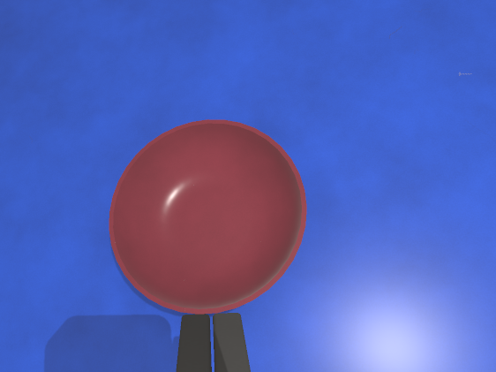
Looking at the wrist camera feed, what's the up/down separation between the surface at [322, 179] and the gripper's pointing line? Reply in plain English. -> Just 1.5 cm up.
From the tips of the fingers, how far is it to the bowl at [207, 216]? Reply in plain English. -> 19.6 cm away.
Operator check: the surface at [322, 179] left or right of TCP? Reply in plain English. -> I'm going with right.
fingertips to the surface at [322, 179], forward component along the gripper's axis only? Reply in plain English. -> 19.5 cm or so.
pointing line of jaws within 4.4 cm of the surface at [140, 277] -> No
